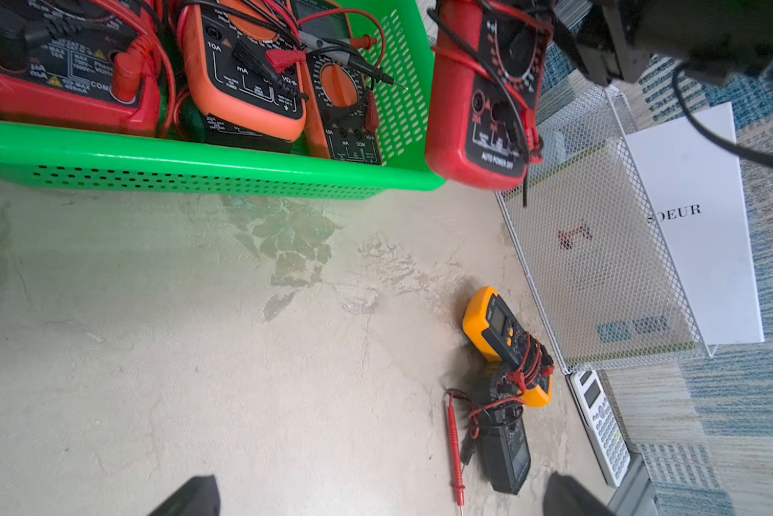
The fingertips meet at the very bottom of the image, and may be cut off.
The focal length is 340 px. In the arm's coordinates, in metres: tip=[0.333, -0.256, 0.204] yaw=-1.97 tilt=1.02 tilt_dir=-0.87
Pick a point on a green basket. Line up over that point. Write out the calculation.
Green basket: pixel (43, 156)
Spot straight below the gripper: (222, 468)
Gap right in the image ~ -0.112 m
Gap up in the image ~ 0.116 m
Image right, in the arm's axes = (cos(yaw), sin(yaw)) = (cos(-1.97), sin(-1.97)) = (-0.389, -0.921)
Image up, in the arm's axes = (-sin(yaw), cos(yaw)) = (0.921, -0.389)
Move = gap right * image right + gap up * image up = -0.112 * (-0.389, -0.921) + 0.116 * (0.921, -0.389) = (0.150, 0.058) m
New position = tip + move = (0.333, -0.256) + (0.150, 0.058) = (0.483, -0.198) m
Length of the move = sqrt(0.150**2 + 0.058**2) = 0.161 m
Already lined up (within 0.02 m)? 0.161 >= 0.02, so no
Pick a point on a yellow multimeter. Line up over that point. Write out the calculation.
Yellow multimeter: pixel (496, 334)
Spot straight below the gripper: (222, 468)
Gap right in the image ~ 0.256 m
Gap up in the image ~ 0.122 m
Image right, in the arm's axes = (cos(yaw), sin(yaw)) = (cos(-1.97), sin(-1.97)) = (-0.389, -0.921)
Image up, in the arm's axes = (-sin(yaw), cos(yaw)) = (0.921, -0.389)
Move = gap right * image right + gap up * image up = 0.256 * (-0.389, -0.921) + 0.122 * (0.921, -0.389) = (0.013, -0.283) m
New position = tip + move = (0.333, -0.256) + (0.013, -0.283) = (0.346, -0.539) m
Length of the move = sqrt(0.013**2 + (-0.283)**2) = 0.283 m
Already lined up (within 0.02 m)? 0.283 >= 0.02, so no
